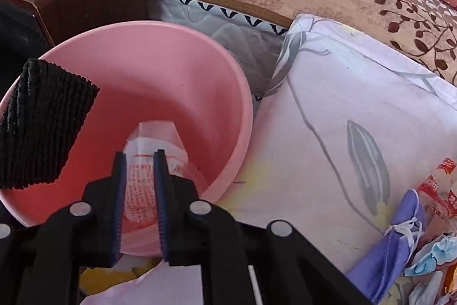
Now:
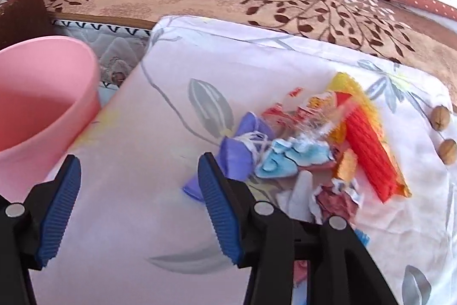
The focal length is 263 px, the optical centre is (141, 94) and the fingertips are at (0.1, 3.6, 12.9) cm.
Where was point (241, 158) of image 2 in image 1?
[403, 259]
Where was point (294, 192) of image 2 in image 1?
[424, 293]
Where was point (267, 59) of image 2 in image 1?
[417, 105]
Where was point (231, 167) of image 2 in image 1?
[395, 270]
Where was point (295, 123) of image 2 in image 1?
[449, 217]
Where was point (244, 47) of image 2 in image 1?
[395, 82]
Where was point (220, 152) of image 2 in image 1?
[385, 246]
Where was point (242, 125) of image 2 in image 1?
[403, 207]
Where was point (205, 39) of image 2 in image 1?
[358, 61]
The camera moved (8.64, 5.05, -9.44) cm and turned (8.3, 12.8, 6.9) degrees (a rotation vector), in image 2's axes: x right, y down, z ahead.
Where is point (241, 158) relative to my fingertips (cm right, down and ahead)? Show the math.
Same point in image 1: (403, 259)
Lens distortion: too large to triangulate
Depth by eye ≈ 19.3 cm
Right of the camera ≈ 7.9 cm
Down from the camera ≈ 5.1 cm
Offset = (right, down, depth) - fingertips = (7.9, 5.1, 19.3) - (0.1, 3.6, 12.9) = (7.8, 1.5, 6.4) cm
Between the fingers? no
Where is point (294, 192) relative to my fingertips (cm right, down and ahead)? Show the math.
Same point in image 1: (424, 293)
Lens distortion: too large to triangulate
Depth by eye ≈ 17.0 cm
Right of the camera ≈ 12.1 cm
Down from the camera ≈ 7.7 cm
Offset = (right, down, depth) - fingertips = (12.1, 7.7, 17.0) - (0.1, 3.6, 12.9) = (12.0, 4.1, 4.1) cm
Between the fingers? no
